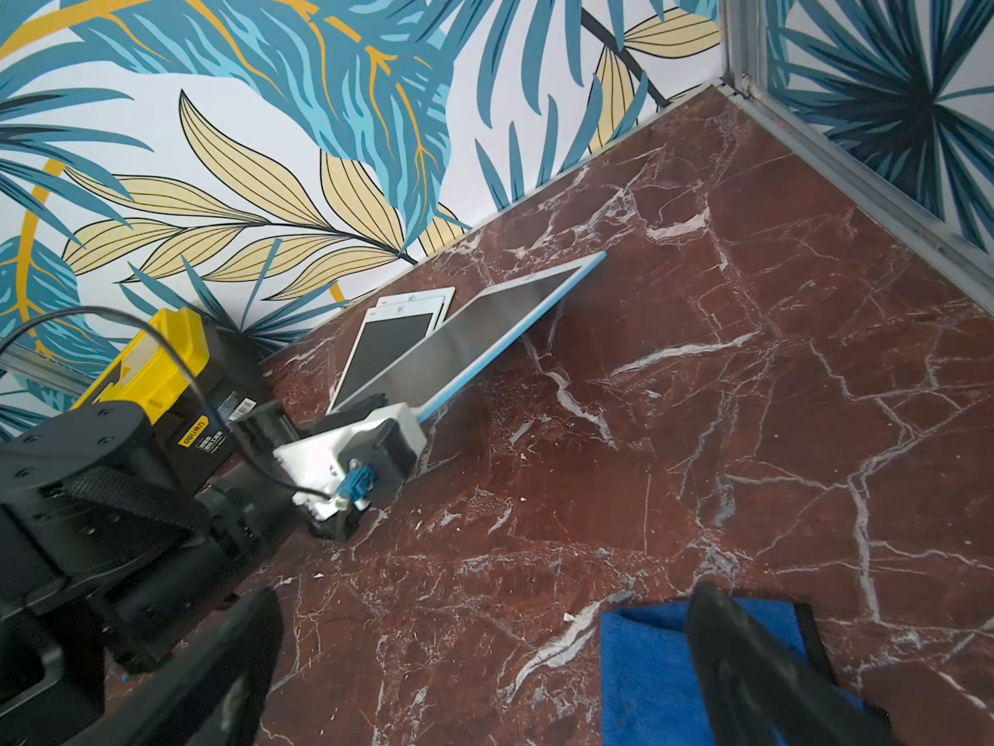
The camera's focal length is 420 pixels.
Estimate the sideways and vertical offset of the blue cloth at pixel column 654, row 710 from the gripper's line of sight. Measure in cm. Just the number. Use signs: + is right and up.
(+11.6, -23.1)
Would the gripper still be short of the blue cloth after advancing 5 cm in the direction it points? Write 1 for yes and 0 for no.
1
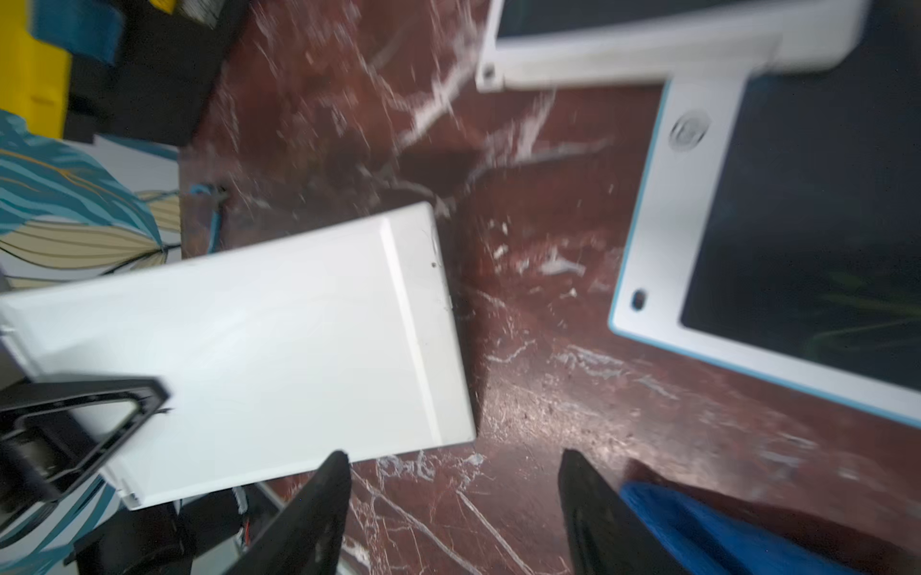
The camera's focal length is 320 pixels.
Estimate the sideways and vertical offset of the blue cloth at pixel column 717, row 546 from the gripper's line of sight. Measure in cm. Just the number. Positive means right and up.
(+11.7, -7.4)
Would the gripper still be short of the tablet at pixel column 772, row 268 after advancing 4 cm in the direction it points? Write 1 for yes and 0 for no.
1
